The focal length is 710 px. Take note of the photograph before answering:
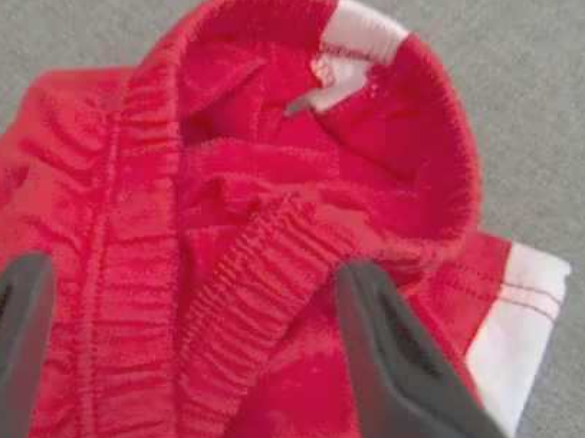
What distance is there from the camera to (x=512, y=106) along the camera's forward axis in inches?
9.13

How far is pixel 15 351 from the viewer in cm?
8.4

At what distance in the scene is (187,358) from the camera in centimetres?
13.5

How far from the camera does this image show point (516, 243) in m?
0.210

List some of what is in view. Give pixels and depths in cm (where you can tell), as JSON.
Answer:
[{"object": "gathered waistband", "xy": [124, 299], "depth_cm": 12.7}, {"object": "small white label", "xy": [360, 29]}]

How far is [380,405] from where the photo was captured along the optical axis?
90 millimetres

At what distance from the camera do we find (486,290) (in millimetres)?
195

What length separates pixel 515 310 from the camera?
0.193m

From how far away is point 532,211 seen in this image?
0.216 metres
